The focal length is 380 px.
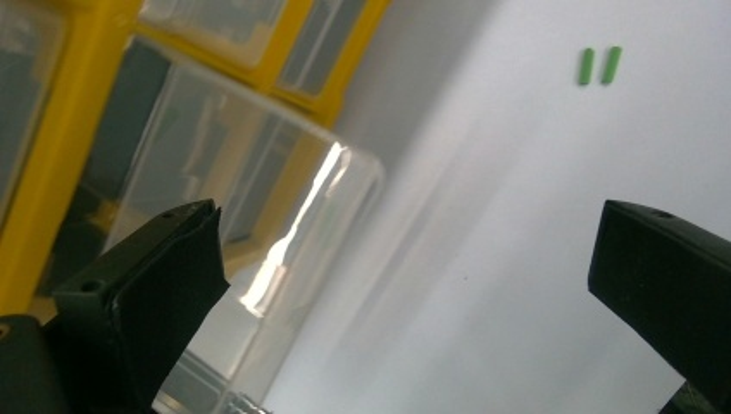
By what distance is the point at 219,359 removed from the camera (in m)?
0.36

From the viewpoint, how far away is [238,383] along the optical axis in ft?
1.19

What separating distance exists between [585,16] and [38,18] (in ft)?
1.03

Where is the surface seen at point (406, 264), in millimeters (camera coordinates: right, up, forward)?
(34, -48, 315)

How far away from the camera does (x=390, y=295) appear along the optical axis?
1.050ft

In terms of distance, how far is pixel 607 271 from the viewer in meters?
0.09

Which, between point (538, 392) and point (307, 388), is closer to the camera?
point (538, 392)

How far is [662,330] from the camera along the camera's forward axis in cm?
7.7

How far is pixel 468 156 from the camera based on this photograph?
0.30 meters

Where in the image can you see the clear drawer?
[261,214]

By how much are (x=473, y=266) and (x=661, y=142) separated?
161 mm

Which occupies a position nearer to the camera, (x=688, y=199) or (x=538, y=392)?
(x=688, y=199)

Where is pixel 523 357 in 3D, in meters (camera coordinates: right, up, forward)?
(0.126, -0.121, 0.298)

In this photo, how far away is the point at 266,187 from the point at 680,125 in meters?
0.31

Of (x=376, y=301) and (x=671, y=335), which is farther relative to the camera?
(x=376, y=301)

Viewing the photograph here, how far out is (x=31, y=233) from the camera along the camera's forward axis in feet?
0.41

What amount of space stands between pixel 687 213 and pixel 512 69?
0.16 meters

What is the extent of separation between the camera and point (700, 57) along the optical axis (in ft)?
0.84
